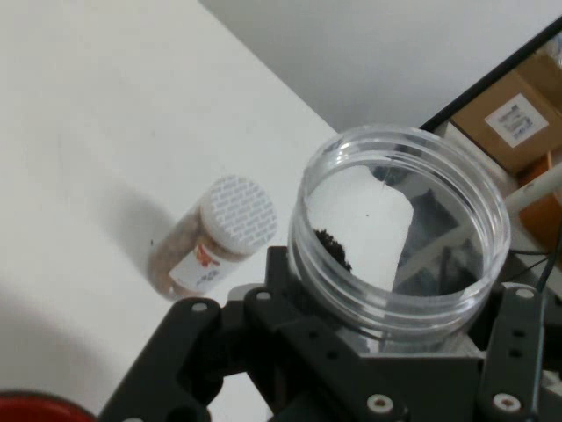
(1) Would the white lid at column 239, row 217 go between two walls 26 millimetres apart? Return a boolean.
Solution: False
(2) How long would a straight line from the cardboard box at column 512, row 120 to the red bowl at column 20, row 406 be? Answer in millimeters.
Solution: 1190 millimetres
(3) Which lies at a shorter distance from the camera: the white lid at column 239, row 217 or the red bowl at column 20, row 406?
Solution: The red bowl
